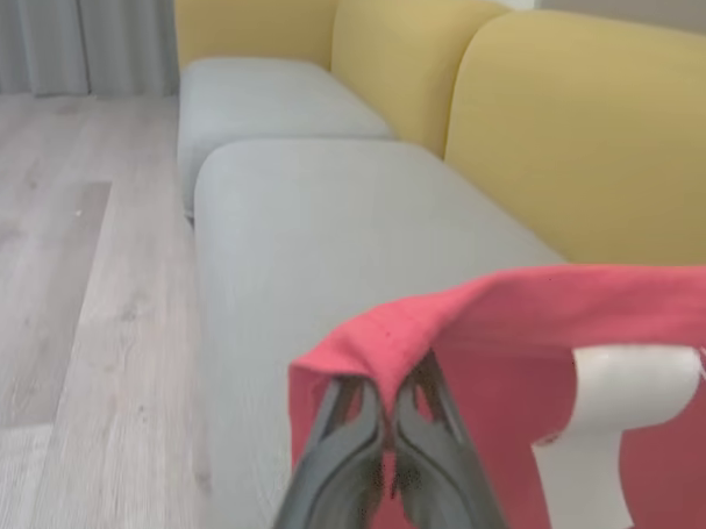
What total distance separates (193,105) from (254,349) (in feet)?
4.121

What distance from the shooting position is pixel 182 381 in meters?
1.122

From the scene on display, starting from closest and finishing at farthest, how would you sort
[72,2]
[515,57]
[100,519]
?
[100,519] → [515,57] → [72,2]

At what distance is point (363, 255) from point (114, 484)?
53.7cm

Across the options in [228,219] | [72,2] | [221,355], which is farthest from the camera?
[72,2]

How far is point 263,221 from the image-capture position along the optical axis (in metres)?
0.929

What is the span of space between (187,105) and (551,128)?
3.765ft

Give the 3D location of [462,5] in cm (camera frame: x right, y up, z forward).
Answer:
(28.2, 66.7, 148.8)

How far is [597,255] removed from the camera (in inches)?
35.71

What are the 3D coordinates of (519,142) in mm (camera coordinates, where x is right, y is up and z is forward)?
(334, 245, 1141)

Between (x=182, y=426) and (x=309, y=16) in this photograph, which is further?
(x=309, y=16)

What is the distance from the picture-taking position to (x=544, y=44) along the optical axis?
43.09 inches

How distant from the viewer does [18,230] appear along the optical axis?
167.5cm

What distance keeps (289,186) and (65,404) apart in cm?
57.3

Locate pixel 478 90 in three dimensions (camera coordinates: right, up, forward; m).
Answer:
(0.286, 0.395, 1.302)

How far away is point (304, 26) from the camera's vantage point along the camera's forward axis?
8.101 feet

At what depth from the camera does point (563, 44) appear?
1.046 m

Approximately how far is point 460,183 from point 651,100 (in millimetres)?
428

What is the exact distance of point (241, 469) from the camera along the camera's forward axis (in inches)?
20.77

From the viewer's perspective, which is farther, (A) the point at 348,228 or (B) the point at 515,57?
(B) the point at 515,57

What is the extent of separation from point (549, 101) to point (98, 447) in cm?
100.0

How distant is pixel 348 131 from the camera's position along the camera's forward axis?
4.891 feet

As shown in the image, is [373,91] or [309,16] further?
[309,16]
